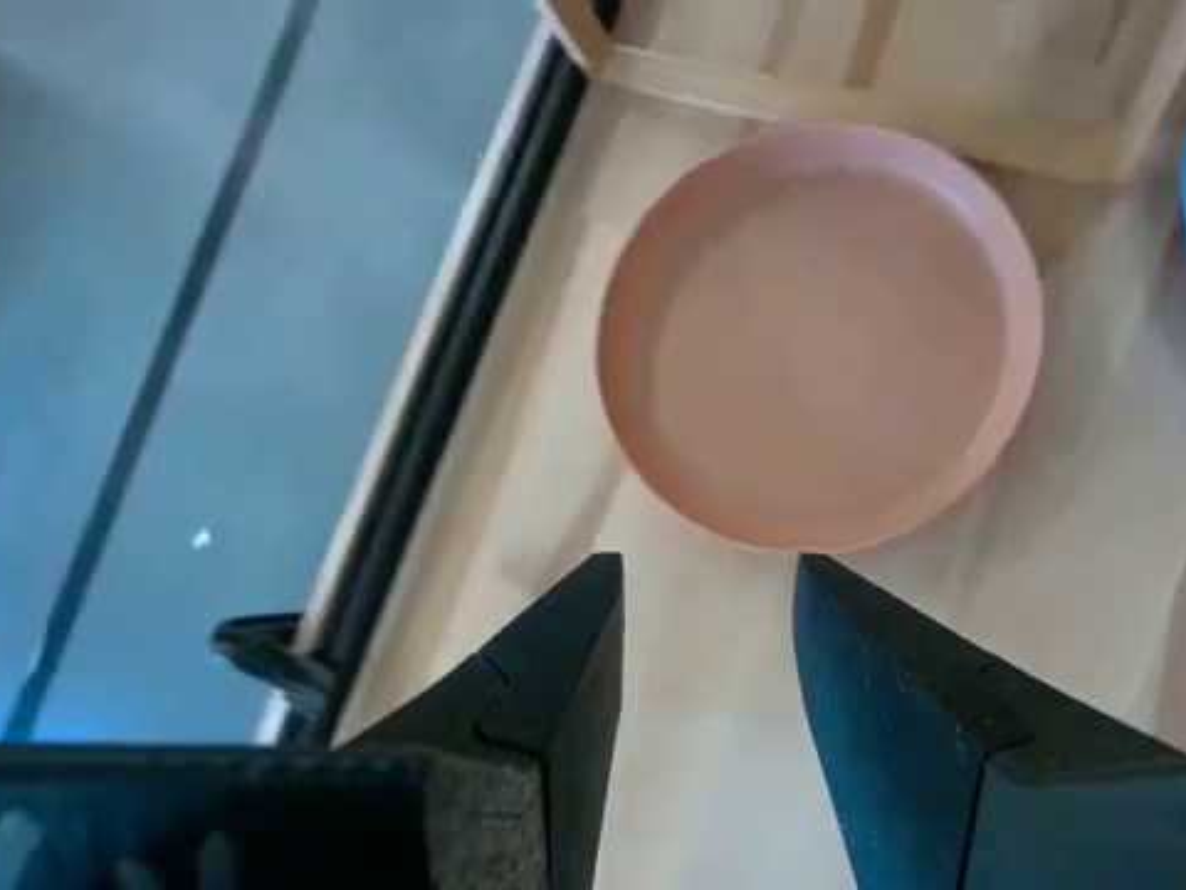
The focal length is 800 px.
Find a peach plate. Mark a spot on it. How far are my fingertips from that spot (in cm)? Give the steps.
Where the fingertips would meet: at (719, 591), depth ≈ 11.0 cm
Peach plate: at (821, 334), depth ≈ 35.2 cm
Ahead = object depth - fingertip depth = 35.2 - 11.0 = 24.2 cm
Right of the fingertips ≈ 6.7 cm
Down from the fingertips ≈ -7.0 cm
Total distance = √(ahead² + right² + down²) = √(24.2² + 6.7² + (-7.0)²) = 26.1 cm
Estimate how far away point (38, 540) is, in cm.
177.8
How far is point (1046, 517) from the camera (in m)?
0.311
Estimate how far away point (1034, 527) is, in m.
0.313
